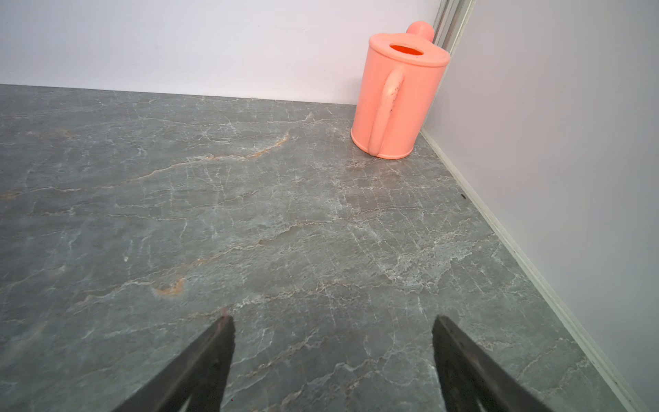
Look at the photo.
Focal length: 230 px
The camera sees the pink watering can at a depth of 25 cm.
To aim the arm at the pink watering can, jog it 7 cm right and 7 cm up.
